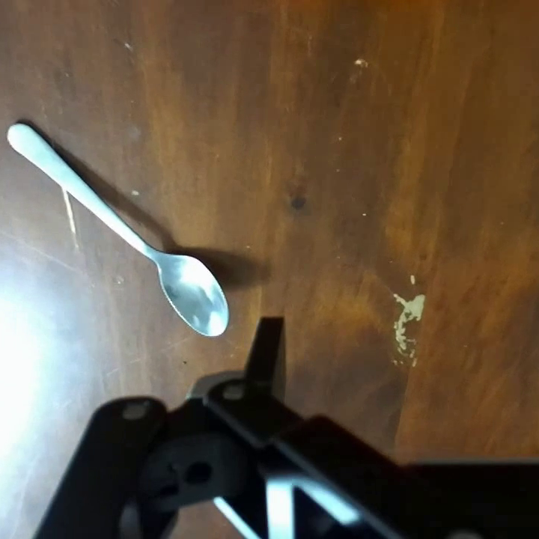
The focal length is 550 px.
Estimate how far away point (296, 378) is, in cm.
32.0
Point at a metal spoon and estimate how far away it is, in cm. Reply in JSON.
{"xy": [189, 283], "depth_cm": 28.3}
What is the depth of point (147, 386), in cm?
32.3
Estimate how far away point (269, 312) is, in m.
0.296
